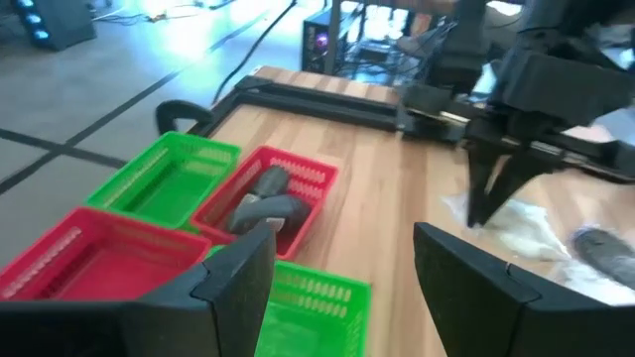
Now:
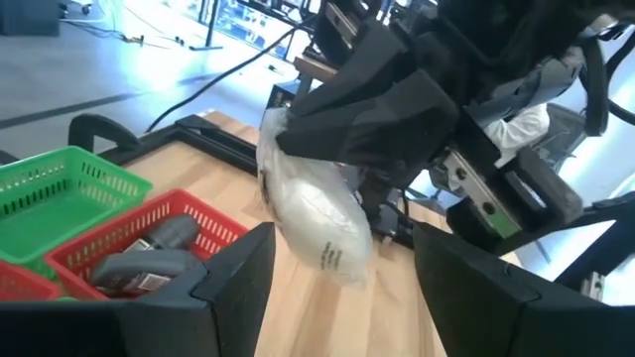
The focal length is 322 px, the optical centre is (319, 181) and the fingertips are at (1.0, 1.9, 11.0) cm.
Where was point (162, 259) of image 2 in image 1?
[271, 205]
